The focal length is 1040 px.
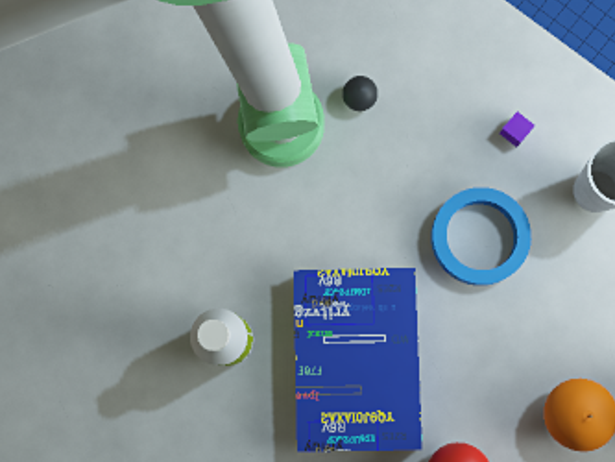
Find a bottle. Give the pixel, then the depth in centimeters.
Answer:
(220,337), 100.3 centimeters

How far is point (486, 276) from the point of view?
1.123 meters

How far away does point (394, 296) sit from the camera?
1112 mm

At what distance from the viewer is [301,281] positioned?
1116 millimetres

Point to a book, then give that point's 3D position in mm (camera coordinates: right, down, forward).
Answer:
(357, 359), at (52, 135, 1104)

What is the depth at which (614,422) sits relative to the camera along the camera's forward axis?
3.496 feet

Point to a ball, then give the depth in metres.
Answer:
[361,93], 1.139 metres

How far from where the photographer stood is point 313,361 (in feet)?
3.623

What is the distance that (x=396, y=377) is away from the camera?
110.0 centimetres
